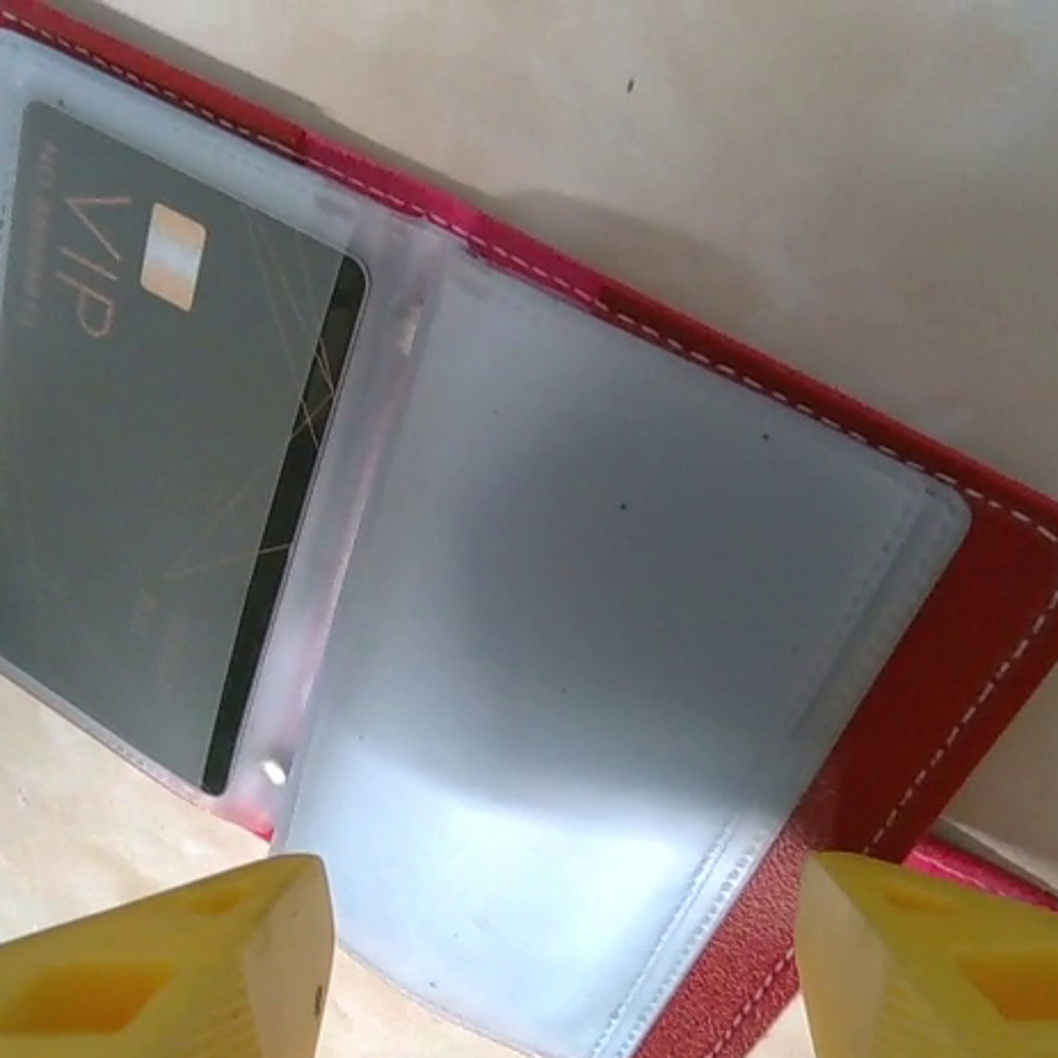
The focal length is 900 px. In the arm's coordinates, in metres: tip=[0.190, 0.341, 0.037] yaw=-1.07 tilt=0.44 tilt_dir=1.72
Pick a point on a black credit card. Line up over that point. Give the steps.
Black credit card: at (179, 325)
Where the gripper would land: (618, 815)
Gap right in the image ≈ -0.061 m
Gap up in the image ≈ 0.056 m
Image right, in the arm's axes = (cos(yaw), sin(yaw)) = (cos(-1.07), sin(-1.07)) = (0.480, -0.877)
Image up, in the arm's axes = (-sin(yaw), cos(yaw)) = (0.877, 0.480)
Move = gap right × image right + gap up × image up = -0.061 × (0.480, -0.877) + 0.056 × (0.877, 0.480) = (0.020, 0.080) m
Target = tip + move = (0.190, 0.341) + (0.020, 0.080) = (0.210, 0.421) m
Distance to move = √(0.020² + 0.080²) = 0.082 m
Lined up to begin with (within 0.02 m)? 0.082 ≥ 0.02, so no
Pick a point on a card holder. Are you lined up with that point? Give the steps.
Card holder: at (631, 618)
Where the gripper would land: (618, 815)
Gap right in the image ≈ 0.001 m
Gap up in the image ≈ 0.026 m
Image right, in the arm's axes = (cos(yaw), sin(yaw)) = (cos(-1.07), sin(-1.07)) = (0.480, -0.877)
Image up, in the arm's axes = (-sin(yaw), cos(yaw)) = (0.877, 0.480)
Move = gap right × image right + gap up × image up = 0.001 × (0.480, -0.877) + 0.026 × (0.877, 0.480) = (0.023, 0.012) m
Target = tip + move = (0.190, 0.341) + (0.023, 0.012) = (0.213, 0.353) m
Distance to move = √(0.023² + 0.012²) = 0.026 m
Lined up (within 0.02 m)? 0.026 ≥ 0.02, so no
